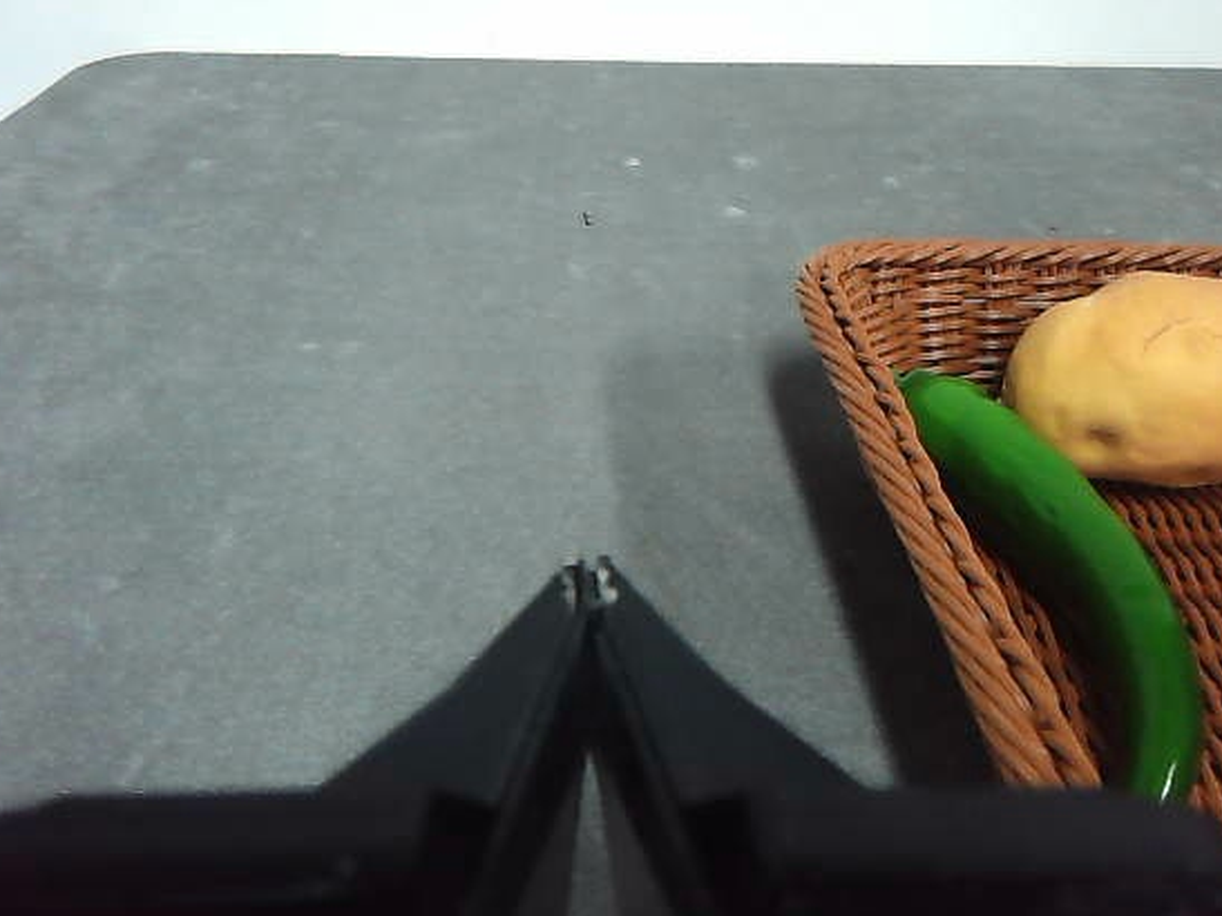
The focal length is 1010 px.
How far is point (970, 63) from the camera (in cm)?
73.3
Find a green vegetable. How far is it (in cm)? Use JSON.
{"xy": [1035, 510], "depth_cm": 26.8}
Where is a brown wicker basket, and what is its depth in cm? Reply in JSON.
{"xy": [888, 304], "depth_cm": 34.6}
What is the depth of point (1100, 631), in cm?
24.6
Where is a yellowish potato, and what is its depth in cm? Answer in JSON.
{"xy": [1156, 376], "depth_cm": 28.2}
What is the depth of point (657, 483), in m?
0.334
